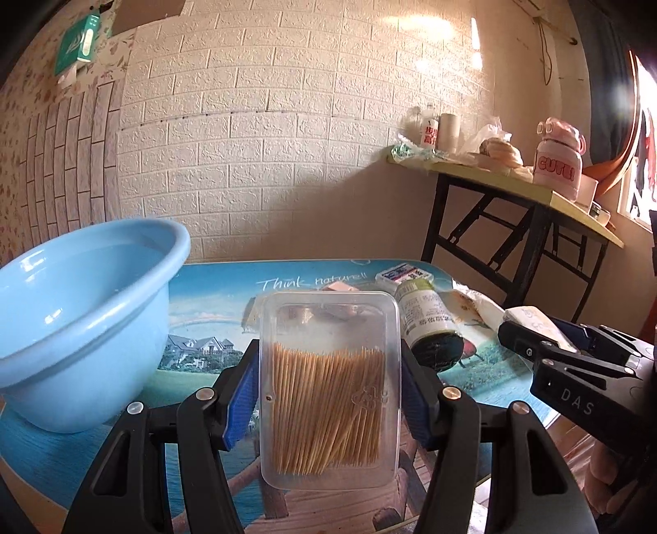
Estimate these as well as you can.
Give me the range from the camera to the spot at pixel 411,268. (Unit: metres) 0.343 m
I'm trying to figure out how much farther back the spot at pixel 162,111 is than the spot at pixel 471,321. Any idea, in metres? 0.235 m
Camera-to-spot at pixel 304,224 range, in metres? 0.799 m
